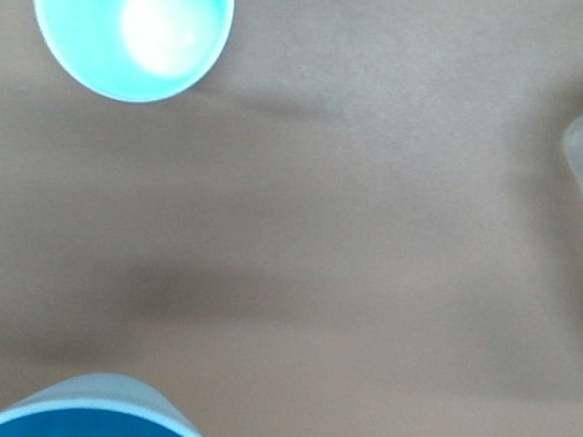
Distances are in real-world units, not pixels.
est. distance point 527,246 to point 47,381: 29.7 centimetres
point 255,411 depth estimate: 34.5 centimetres
point 109,239 z-depth: 32.3 centimetres
estimated depth of point 47,381: 33.8 centimetres
line length point 109,239 to point 214,234: 6.0 centimetres
point 527,246 camera distance: 32.8 centimetres
point 246,347 depth from viewpoint: 33.7 centimetres
